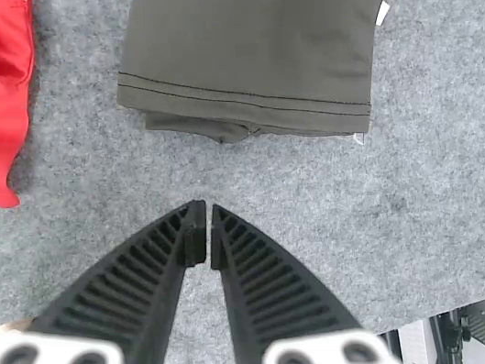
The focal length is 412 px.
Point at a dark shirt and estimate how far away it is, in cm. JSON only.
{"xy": [253, 26], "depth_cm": 25.4}
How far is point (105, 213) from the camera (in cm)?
27.1
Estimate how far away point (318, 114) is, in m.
0.255
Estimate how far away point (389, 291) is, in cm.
32.6
